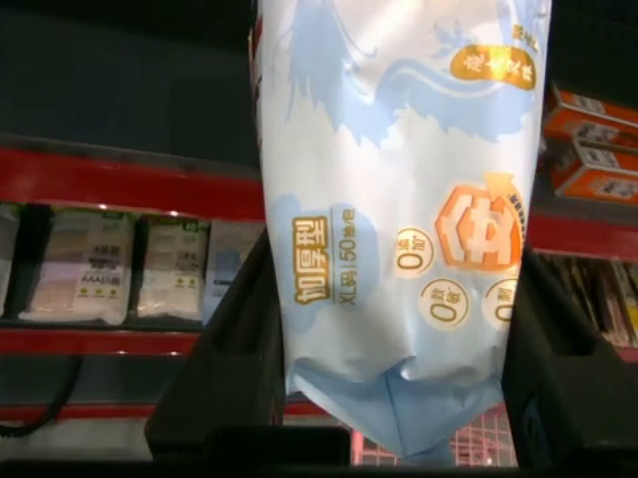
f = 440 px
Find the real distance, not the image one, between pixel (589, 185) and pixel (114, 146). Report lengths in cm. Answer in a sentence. They're about 40.3 cm apart.
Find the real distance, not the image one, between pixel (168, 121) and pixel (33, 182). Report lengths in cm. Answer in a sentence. They're about 10.1 cm apart.
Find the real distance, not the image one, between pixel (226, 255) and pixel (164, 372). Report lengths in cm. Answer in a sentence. They're about 49.3 cm apart.
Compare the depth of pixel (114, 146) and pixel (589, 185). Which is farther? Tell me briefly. Pixel (589, 185), by depth.
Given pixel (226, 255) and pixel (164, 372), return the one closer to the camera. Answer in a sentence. Pixel (226, 255) is the nearer one.
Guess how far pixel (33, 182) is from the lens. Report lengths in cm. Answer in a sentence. It's about 31.1 cm away.
